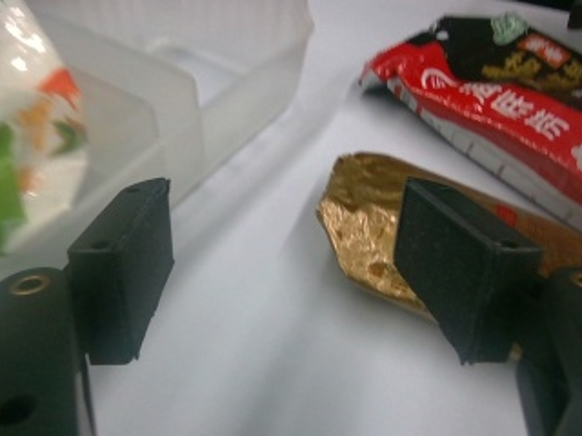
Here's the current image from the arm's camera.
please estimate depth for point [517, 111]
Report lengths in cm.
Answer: around 23.0 cm
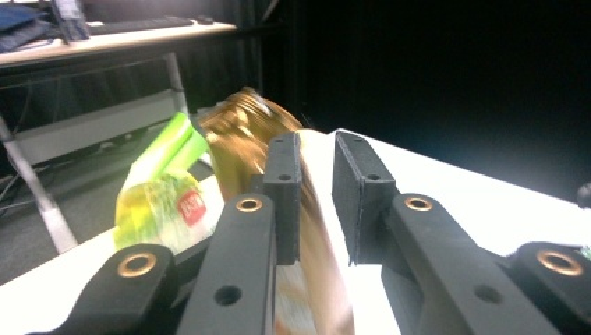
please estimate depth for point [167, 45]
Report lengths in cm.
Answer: around 101.5 cm
